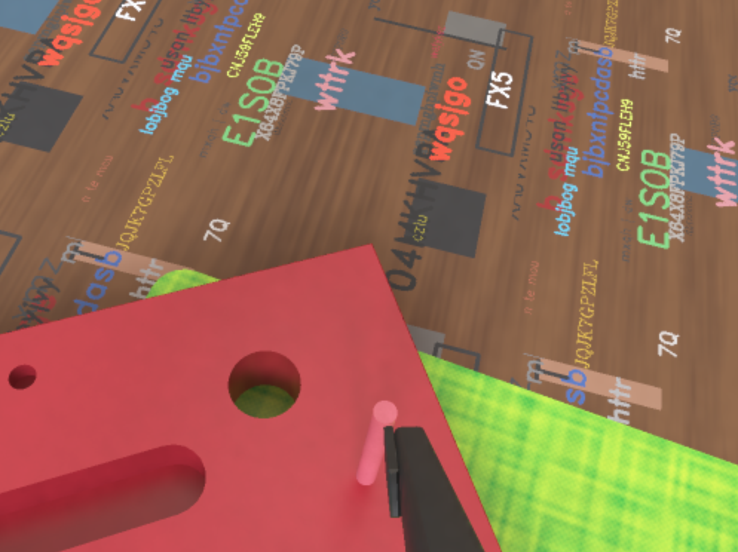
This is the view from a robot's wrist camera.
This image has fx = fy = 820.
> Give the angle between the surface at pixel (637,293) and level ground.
0°
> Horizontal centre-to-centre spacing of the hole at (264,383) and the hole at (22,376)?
7 cm
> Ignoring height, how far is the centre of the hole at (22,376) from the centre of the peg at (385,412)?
10 cm
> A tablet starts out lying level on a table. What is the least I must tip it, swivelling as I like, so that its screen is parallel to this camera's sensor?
32°
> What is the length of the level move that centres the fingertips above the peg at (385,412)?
4 cm
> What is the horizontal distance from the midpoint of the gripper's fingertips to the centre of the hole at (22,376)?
7 cm
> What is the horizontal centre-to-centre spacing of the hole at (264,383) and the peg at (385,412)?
4 cm
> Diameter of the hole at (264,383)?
2 cm
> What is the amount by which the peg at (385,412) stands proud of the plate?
4 cm
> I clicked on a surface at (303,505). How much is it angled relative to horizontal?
0°
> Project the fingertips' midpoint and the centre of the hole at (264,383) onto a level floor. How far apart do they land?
5 cm
